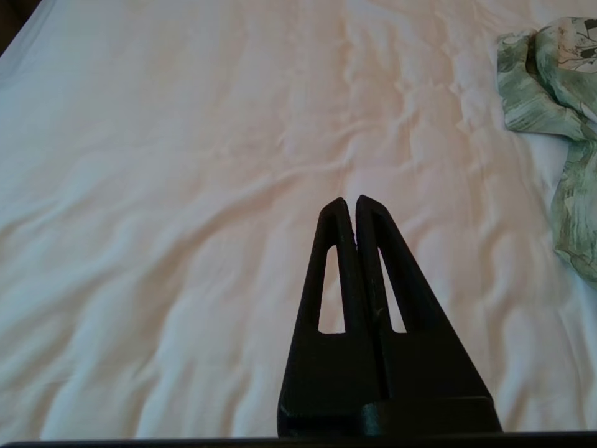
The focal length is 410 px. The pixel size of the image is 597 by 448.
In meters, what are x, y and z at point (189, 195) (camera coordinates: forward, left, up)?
(0.362, 0.097, 0.026)

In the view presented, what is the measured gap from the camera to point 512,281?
323 millimetres

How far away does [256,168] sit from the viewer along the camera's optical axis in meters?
0.383

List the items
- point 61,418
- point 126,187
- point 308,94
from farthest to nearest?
point 308,94
point 126,187
point 61,418

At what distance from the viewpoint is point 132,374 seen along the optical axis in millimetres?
280

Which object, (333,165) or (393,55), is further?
(393,55)

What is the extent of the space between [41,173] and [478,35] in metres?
0.546

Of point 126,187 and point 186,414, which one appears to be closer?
point 186,414

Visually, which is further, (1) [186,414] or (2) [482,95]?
(2) [482,95]

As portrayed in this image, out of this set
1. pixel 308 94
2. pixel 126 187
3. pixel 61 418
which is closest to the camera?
pixel 61 418

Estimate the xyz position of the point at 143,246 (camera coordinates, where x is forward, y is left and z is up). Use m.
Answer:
(0.333, 0.126, -0.018)

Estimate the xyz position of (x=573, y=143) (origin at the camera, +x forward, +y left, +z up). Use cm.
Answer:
(39.5, -28.0, 8.2)

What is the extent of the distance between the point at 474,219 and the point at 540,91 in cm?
17.3

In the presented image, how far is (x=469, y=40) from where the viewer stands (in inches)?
20.79

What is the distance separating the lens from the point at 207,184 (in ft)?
1.216

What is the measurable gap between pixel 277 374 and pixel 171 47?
389mm

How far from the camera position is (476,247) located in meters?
0.339

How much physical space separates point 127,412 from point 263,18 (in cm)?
47.5

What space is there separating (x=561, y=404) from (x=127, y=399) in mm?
301

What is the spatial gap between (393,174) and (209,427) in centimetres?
26.6

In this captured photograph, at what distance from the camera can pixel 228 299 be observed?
311 mm

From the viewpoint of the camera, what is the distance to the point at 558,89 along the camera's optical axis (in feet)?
1.333

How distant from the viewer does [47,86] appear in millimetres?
425
